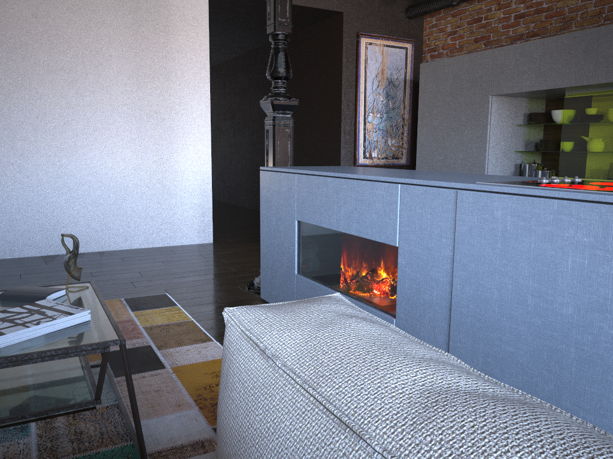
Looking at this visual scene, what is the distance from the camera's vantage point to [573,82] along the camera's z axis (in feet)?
12.7

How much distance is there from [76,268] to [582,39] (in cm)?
367

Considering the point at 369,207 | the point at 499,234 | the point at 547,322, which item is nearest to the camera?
the point at 547,322

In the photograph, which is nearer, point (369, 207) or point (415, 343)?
point (415, 343)

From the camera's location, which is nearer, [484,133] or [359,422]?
[359,422]

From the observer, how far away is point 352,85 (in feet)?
19.4

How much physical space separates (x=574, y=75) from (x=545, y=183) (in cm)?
259

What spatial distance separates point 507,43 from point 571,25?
2.28 ft

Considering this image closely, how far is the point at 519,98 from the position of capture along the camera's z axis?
471 centimetres

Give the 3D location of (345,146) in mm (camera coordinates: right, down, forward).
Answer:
(435, -972, 5976)

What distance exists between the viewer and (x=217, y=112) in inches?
376

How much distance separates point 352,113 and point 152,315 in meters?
3.73

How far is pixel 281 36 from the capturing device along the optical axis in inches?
133

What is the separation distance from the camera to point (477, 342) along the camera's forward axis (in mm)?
1748

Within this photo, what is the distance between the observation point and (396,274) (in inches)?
84.1

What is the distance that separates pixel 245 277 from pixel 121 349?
8.01 feet

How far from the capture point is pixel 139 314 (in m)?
3.03

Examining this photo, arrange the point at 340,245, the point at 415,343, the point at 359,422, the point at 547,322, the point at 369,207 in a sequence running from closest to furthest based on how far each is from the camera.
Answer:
the point at 359,422 → the point at 415,343 → the point at 547,322 → the point at 369,207 → the point at 340,245

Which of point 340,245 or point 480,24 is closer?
point 340,245

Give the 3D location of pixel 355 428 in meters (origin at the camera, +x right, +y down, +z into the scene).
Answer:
(0.06, 0.23, 0.61)

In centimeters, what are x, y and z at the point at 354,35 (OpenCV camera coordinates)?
(52, -217, 583)

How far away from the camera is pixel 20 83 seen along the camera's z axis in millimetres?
4407

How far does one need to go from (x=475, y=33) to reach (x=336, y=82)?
5.04ft
